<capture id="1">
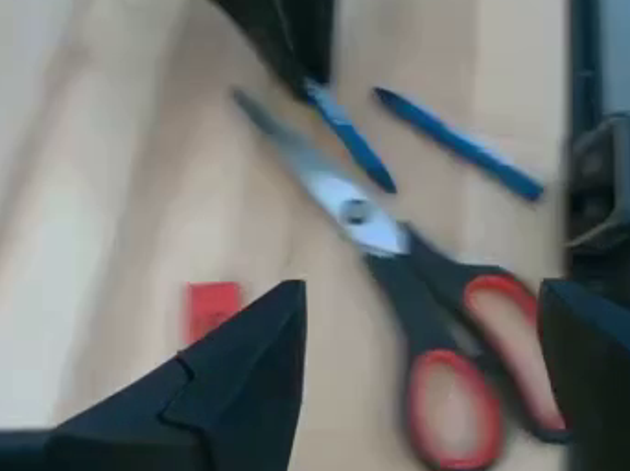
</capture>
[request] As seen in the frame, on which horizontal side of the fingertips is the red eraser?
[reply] left
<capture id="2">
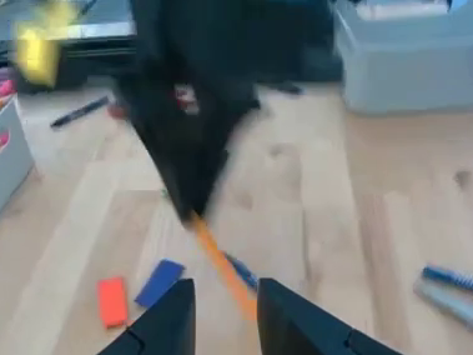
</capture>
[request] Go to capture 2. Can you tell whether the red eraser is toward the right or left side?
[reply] left
